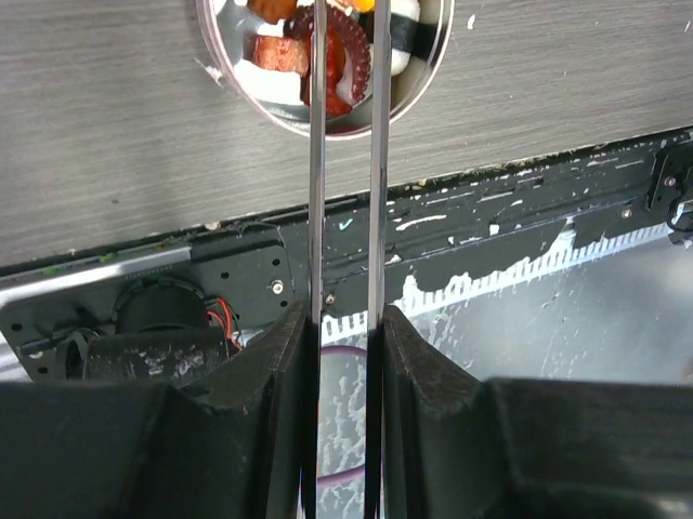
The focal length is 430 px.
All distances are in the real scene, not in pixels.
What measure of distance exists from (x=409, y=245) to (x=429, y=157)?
0.263 ft

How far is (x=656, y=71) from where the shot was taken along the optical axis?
0.397m

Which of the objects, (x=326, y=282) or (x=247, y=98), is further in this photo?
(x=326, y=282)

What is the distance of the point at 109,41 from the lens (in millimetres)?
240

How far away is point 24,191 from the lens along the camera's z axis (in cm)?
25.8

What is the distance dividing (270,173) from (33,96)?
0.144 meters

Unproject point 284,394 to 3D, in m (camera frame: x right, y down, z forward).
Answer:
(-0.011, 0.022, 0.071)

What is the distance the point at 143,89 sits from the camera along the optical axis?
0.256 metres

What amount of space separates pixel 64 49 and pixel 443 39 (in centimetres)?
21.4

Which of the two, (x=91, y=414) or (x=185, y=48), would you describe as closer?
(x=91, y=414)

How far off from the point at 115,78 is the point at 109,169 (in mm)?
56

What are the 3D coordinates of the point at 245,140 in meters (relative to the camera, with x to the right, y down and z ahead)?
(-0.070, -0.084, 0.292)

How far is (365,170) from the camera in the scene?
0.335m

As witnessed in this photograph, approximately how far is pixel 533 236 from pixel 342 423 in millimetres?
282

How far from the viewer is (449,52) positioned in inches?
12.43

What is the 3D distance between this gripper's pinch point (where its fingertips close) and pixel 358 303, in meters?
0.242

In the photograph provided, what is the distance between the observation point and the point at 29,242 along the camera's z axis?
0.271 metres

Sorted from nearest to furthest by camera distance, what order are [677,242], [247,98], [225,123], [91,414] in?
[91,414] → [247,98] → [225,123] → [677,242]

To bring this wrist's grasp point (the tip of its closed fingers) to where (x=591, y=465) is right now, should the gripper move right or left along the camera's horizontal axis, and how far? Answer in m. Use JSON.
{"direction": "right", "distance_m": 0.021}

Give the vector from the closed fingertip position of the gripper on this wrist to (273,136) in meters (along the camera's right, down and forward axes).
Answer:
(-0.050, -0.105, 0.148)

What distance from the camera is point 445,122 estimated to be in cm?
34.1

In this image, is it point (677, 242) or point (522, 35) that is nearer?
point (522, 35)

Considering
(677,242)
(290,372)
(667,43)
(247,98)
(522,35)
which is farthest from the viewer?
(677,242)

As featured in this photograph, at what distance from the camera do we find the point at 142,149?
271mm

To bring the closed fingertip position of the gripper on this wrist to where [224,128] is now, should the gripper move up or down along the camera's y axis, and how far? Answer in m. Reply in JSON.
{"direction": "up", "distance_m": 0.106}

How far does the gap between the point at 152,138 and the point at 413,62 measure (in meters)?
0.174

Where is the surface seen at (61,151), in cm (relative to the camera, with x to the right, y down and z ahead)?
(-17.4, -6.7, 25.5)
